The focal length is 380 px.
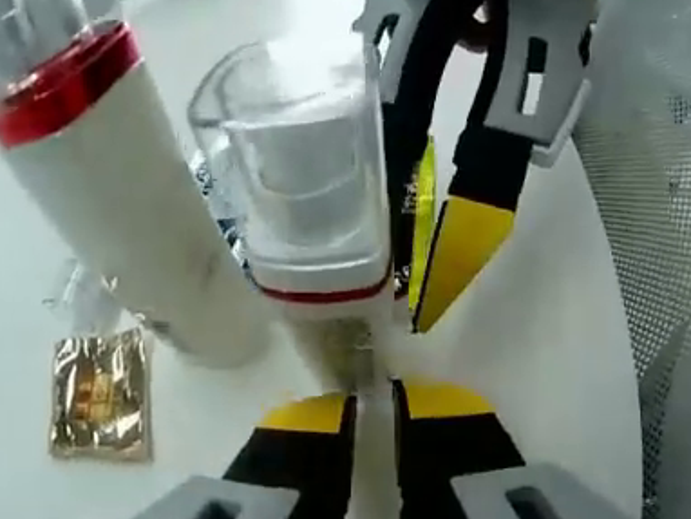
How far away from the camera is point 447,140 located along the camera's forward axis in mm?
224

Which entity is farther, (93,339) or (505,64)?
(93,339)

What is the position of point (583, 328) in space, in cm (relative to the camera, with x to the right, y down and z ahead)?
(10.2, 3.3, 14.1)

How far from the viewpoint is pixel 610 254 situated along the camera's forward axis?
0.160 meters

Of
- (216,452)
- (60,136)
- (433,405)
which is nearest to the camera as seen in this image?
(60,136)

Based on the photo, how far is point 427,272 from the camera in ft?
0.395

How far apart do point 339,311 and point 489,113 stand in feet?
0.239

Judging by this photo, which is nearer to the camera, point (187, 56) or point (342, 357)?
point (342, 357)

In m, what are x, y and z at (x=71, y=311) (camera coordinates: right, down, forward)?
(-0.138, 0.032, 0.157)

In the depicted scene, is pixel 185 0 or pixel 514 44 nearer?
pixel 514 44

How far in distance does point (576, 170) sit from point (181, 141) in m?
0.274

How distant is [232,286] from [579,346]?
14.0cm

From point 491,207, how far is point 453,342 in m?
0.066

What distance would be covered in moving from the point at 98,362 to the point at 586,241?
249 mm

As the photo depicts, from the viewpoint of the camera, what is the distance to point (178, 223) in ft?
0.323

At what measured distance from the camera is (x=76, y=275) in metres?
0.160

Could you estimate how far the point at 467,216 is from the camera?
4.24 inches

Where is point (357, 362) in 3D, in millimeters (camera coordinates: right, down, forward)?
(3, 29, 106)

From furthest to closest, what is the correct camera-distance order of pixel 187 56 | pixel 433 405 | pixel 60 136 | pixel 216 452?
pixel 187 56
pixel 216 452
pixel 433 405
pixel 60 136

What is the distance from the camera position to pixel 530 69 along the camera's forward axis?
9.8 cm

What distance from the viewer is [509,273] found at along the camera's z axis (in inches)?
6.43

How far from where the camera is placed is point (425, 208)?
0.190m

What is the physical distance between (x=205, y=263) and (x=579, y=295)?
15.4 centimetres
